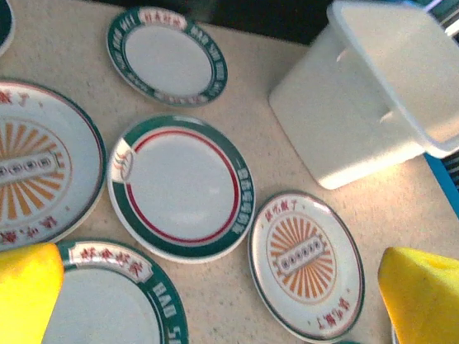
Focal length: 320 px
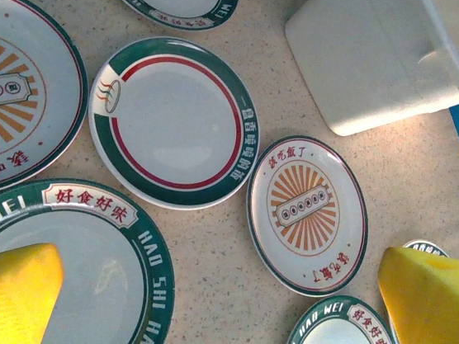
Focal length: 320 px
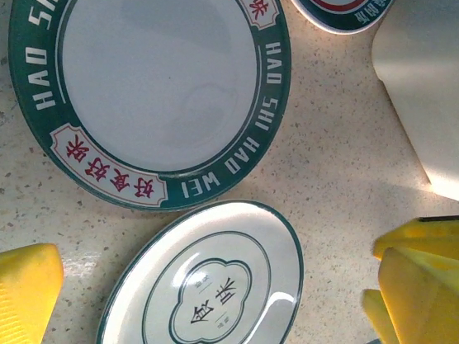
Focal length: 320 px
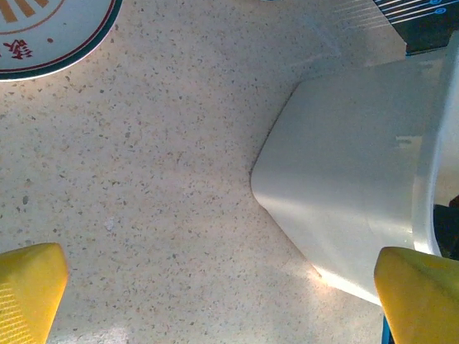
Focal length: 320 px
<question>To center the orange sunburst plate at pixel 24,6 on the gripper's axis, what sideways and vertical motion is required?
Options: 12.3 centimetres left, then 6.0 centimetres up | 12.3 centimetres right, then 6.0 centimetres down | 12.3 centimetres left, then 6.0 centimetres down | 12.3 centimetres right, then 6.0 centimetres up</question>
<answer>12.3 centimetres left, then 6.0 centimetres up</answer>
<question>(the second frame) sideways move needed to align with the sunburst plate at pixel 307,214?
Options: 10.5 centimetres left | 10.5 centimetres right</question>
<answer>10.5 centimetres right</answer>
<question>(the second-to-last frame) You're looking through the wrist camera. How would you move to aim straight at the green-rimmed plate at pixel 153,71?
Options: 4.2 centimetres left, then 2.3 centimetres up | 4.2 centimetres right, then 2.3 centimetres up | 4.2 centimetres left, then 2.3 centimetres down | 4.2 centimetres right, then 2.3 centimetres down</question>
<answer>4.2 centimetres left, then 2.3 centimetres up</answer>
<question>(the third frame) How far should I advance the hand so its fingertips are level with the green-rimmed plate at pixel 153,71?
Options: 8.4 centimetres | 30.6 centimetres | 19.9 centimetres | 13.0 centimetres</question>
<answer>13.0 centimetres</answer>
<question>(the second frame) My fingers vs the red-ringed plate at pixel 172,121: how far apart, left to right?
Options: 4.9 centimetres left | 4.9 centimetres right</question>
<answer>4.9 centimetres left</answer>
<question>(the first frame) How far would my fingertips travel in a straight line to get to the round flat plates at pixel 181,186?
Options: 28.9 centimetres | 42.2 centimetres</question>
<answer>28.9 centimetres</answer>
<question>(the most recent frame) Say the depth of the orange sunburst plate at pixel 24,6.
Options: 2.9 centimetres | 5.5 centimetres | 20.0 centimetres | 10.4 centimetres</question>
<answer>20.0 centimetres</answer>
